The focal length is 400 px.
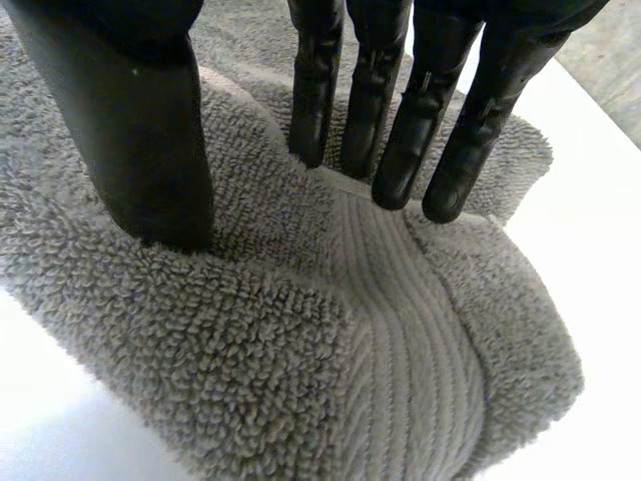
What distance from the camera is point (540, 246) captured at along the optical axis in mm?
310

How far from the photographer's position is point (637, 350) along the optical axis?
289 mm

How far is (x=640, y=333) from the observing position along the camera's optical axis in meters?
0.29

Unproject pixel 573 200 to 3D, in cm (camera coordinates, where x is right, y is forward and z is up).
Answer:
(22.8, 34.8, 3.2)

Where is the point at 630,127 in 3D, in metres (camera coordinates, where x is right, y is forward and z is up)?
(0.394, 0.492, 0.138)

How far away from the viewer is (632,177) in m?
0.42

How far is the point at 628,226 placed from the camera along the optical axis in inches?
14.03

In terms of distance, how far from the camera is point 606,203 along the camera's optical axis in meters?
0.36

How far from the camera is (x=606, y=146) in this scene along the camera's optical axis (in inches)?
17.54

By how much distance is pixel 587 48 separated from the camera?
523mm

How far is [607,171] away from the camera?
40.6 cm

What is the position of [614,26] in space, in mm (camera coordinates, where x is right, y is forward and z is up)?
(377, 496, 267)
